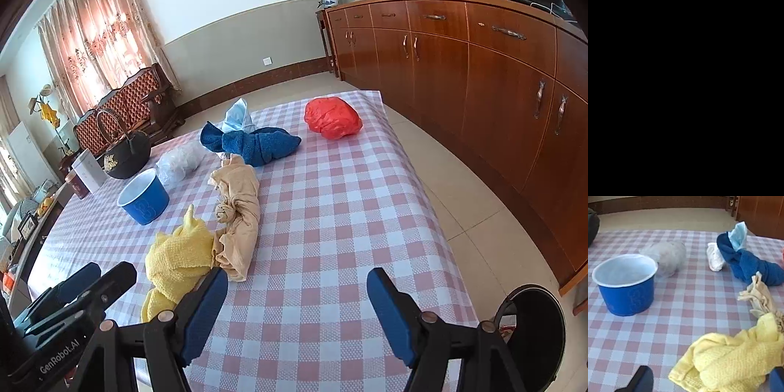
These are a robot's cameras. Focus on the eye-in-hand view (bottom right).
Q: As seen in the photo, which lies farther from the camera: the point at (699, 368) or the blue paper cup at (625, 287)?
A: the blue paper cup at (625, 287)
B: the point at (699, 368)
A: A
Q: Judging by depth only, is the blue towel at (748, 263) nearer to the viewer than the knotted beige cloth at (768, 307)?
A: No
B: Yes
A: A
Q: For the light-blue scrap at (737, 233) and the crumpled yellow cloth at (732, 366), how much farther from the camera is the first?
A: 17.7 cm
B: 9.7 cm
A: A
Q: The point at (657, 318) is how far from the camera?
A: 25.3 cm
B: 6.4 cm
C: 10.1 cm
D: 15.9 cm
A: A
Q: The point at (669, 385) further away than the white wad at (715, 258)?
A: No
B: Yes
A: A
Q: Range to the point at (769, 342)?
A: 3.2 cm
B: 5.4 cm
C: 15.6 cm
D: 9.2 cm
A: C
